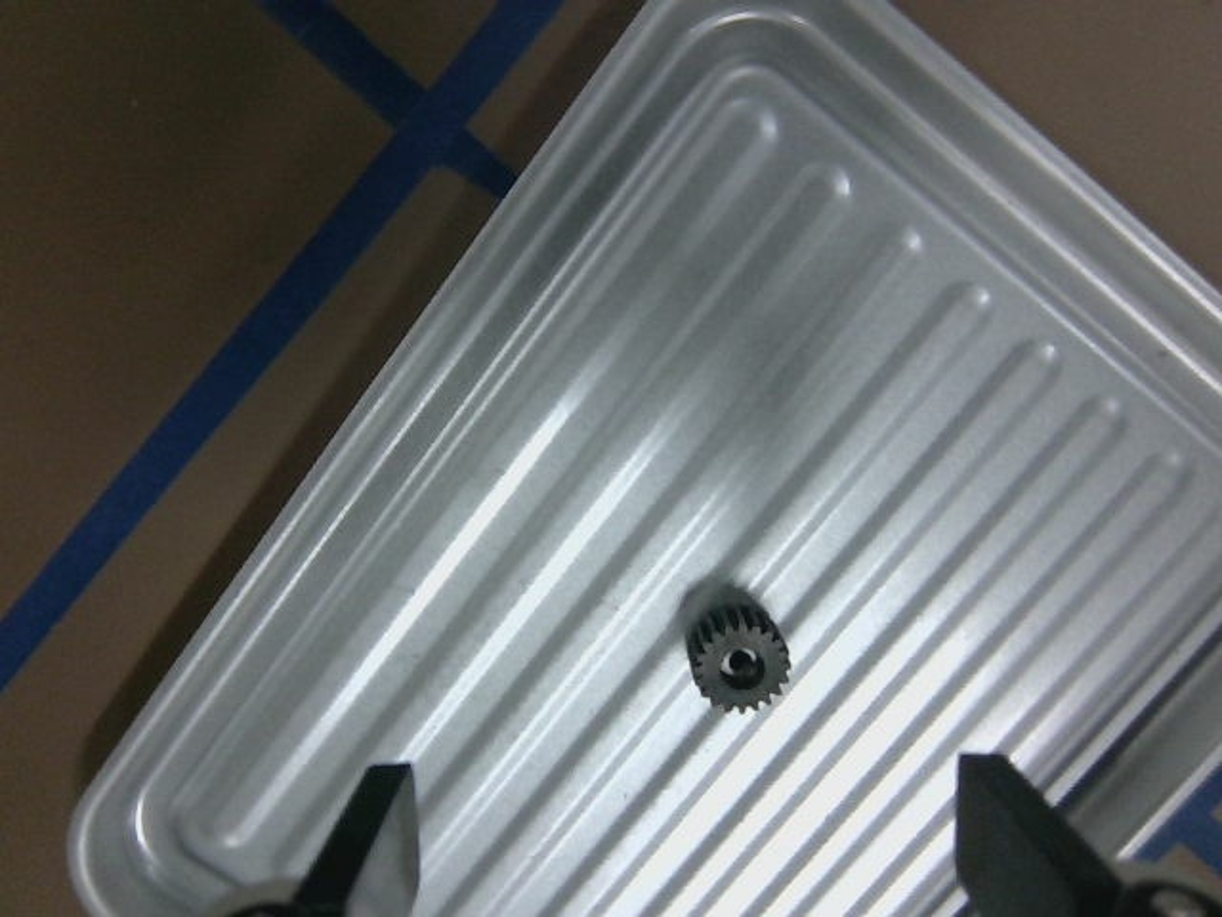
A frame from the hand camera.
The width of the small dark toothed bearing gear at pixel (736, 644) is 0.8 inches.
The ribbed metal tray at pixel (795, 333) and the small dark toothed bearing gear at pixel (736, 644) are 2.7 inches apart.
Seen from the camera, the small dark toothed bearing gear at pixel (736, 644) lies at a depth of 7.5 inches.
